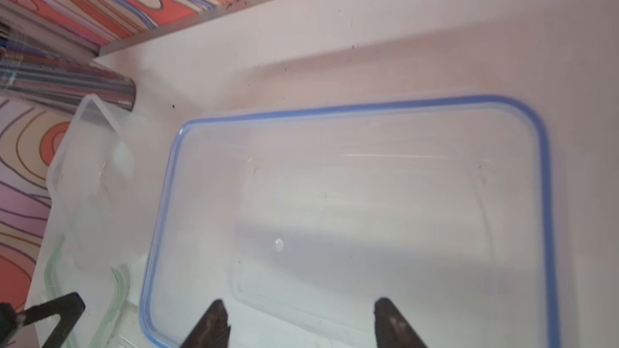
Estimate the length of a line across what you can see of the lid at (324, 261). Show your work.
Real size ≈ 37.0 cm
Opposite edges: (146, 271), (552, 250)
Apparent size = √((552 - 146)² + (271 - 250)²) = 407 px
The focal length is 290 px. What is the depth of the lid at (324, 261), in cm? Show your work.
Distance = focal length · real size / apparent size = 290 · 37.0 / 407 = 26.4 cm
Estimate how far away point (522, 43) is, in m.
0.198
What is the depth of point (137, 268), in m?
0.354
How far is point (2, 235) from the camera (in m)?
0.499
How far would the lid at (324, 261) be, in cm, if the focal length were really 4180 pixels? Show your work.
Distance = focal length · real size / apparent size = 4180 · 37.0 / 407 = 380.0 cm
